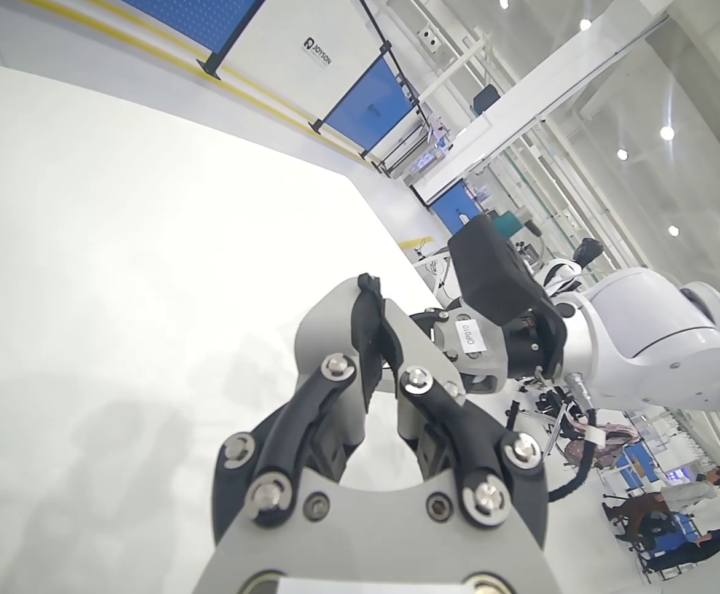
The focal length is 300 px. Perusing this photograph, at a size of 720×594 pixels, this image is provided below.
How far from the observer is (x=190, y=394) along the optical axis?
8.08 inches

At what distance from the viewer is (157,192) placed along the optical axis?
0.281m

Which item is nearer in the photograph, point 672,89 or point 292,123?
point 292,123

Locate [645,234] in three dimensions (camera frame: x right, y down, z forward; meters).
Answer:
(4.877, -1.068, 4.513)

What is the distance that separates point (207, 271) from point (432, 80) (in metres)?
5.882

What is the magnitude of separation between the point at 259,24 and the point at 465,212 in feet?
14.092

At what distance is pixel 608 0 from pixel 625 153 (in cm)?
227.7

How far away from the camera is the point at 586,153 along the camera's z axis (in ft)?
15.406

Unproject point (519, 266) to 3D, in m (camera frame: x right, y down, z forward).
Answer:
(0.087, -0.016, 0.155)

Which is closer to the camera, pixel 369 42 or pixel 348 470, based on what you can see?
pixel 348 470

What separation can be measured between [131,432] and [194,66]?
265.7 centimetres

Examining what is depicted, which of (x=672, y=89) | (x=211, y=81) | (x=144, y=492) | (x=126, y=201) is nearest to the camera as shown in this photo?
(x=144, y=492)

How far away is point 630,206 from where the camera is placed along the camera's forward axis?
14.921 feet

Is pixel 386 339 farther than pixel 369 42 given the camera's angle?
No

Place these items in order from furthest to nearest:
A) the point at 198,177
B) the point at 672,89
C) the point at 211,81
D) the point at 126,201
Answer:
1. the point at 672,89
2. the point at 211,81
3. the point at 198,177
4. the point at 126,201

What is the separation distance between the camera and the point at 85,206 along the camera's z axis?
219 mm

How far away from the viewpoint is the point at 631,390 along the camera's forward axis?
0.196m

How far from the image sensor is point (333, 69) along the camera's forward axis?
106.47 inches

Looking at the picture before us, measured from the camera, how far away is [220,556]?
0.054 meters

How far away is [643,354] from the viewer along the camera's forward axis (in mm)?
185

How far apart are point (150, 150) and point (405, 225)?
3.787m

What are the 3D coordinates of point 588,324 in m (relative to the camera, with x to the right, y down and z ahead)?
(0.167, 0.020, 0.201)

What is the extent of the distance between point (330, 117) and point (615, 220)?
16.577 ft
